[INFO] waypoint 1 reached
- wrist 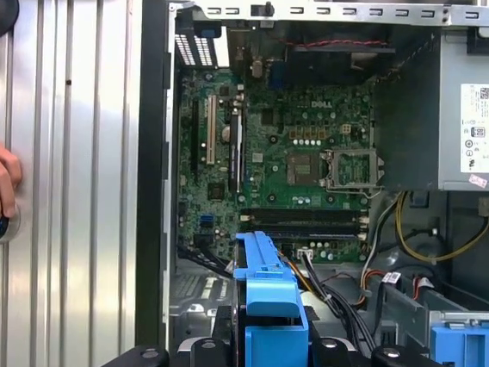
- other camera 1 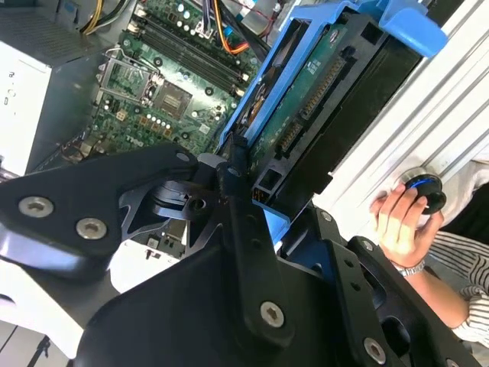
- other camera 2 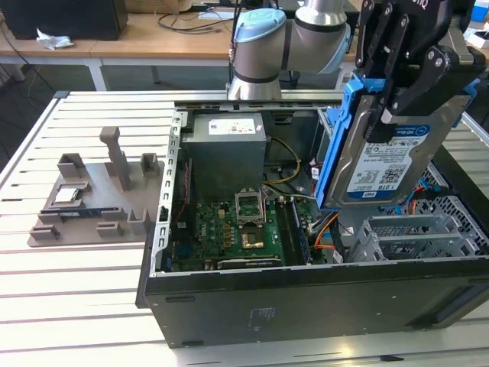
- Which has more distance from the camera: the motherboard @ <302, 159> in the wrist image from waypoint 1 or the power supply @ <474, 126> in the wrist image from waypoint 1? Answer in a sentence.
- When the power supply @ <474, 126> in the wrist image from waypoint 1 and the motherboard @ <302, 159> in the wrist image from waypoint 1 are compared by camera distance, the farther is the motherboard.
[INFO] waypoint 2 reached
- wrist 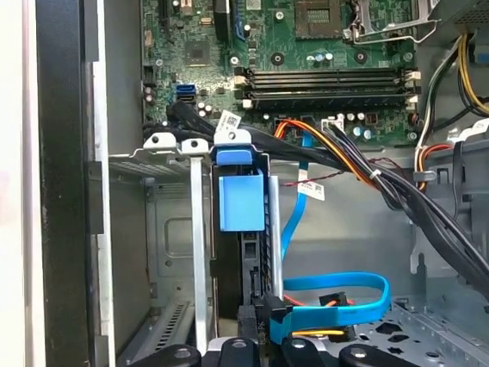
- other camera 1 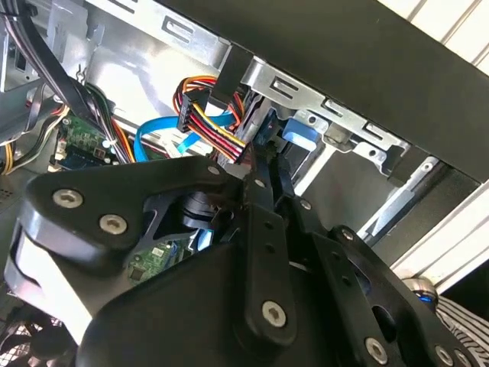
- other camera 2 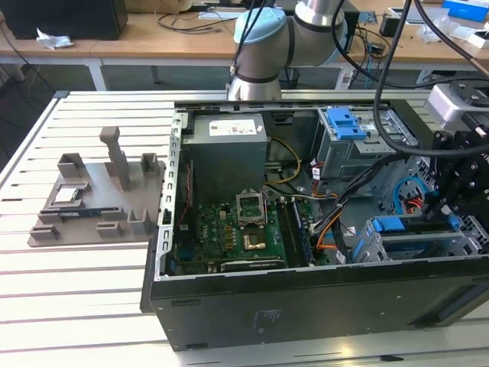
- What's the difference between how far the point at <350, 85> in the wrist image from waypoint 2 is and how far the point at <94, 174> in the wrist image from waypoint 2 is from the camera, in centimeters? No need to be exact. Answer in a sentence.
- The difference in camera distance, the point at <350, 85> in the wrist image from waypoint 2 minus the point at <94, 174> in the wrist image from waypoint 2, is 15 cm.
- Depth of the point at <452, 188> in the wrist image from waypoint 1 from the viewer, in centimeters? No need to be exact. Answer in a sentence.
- Along the camera's viewing axis, the point at <452, 188> in the wrist image from waypoint 1 is 30 cm out.
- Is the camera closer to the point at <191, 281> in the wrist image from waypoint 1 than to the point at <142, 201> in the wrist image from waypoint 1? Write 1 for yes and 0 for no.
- 0
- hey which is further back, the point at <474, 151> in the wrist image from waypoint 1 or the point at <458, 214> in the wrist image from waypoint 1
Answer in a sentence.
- Between the point at <474, 151> in the wrist image from waypoint 1 and the point at <458, 214> in the wrist image from waypoint 1, the greater distance from the camera belongs to the point at <458, 214> in the wrist image from waypoint 1.
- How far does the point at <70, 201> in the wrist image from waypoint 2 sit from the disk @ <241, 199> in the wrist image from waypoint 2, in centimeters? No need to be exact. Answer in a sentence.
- The direct distance between the disk @ <241, 199> in the wrist image from waypoint 2 and the point at <70, 201> in the wrist image from waypoint 2 works out to 7 cm.
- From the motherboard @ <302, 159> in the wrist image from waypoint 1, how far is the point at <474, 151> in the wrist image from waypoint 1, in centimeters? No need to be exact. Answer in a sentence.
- Measured in 3D, the distance from the motherboard @ <302, 159> in the wrist image from waypoint 1 to the point at <474, 151> in the wrist image from waypoint 1 is 19 cm.
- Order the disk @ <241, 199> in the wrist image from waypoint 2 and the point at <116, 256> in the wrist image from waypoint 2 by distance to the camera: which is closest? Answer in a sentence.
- Of the disk @ <241, 199> in the wrist image from waypoint 2 and the point at <116, 256> in the wrist image from waypoint 2, the shallower in depth is the disk @ <241, 199> in the wrist image from waypoint 2.
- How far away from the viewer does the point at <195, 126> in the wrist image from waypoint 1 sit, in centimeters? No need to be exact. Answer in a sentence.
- The distance from the camera to the point at <195, 126> in the wrist image from waypoint 1 is 44 cm.
